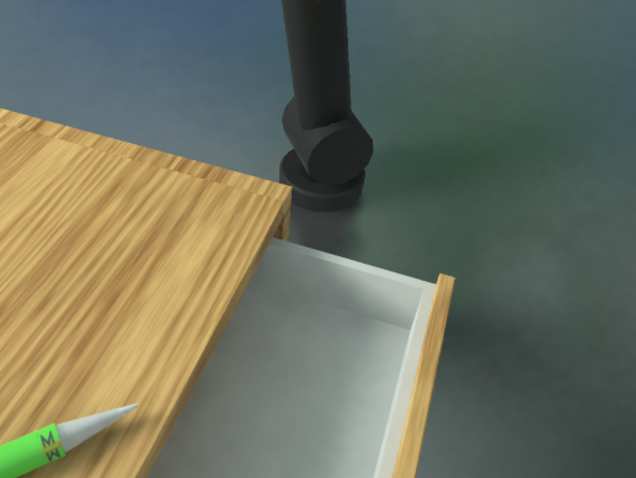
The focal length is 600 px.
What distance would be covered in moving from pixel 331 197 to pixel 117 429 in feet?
1.857

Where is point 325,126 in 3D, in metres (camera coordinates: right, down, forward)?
(0.009, -0.149, 0.790)

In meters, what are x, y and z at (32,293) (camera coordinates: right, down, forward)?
(-0.188, 0.036, 0.385)

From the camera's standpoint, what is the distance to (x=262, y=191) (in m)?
0.472

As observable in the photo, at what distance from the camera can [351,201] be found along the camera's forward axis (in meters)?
0.878

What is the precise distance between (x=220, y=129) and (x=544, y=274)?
0.551m

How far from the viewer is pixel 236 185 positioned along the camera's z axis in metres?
0.475

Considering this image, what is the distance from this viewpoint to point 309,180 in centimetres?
87.0

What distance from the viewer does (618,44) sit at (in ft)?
4.329

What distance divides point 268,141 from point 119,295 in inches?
24.76

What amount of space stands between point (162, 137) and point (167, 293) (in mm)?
629

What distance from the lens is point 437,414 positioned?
0.666 meters

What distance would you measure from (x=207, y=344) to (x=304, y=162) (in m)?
0.480

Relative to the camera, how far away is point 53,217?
0.434 m

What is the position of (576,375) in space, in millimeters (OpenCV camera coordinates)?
(303, 160, 718)

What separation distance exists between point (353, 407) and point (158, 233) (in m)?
0.193

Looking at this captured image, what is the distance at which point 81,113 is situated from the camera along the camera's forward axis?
39.22 inches

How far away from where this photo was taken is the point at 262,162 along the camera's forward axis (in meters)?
0.946
